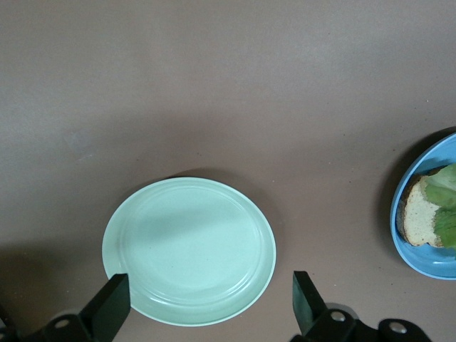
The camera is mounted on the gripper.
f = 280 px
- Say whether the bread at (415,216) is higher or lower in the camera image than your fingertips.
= higher
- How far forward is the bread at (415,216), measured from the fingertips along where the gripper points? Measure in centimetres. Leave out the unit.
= 16.2
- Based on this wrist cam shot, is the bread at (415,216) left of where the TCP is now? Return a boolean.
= false
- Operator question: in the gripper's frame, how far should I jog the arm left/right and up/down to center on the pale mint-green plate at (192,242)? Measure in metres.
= left: 0.036 and down: 0.036
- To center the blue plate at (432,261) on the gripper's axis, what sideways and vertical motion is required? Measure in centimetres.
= right: 27.3 and down: 6.8
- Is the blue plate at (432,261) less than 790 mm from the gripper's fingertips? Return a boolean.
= true
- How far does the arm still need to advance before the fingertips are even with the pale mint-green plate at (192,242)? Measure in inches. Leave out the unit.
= 6.7
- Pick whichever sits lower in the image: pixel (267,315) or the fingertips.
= pixel (267,315)
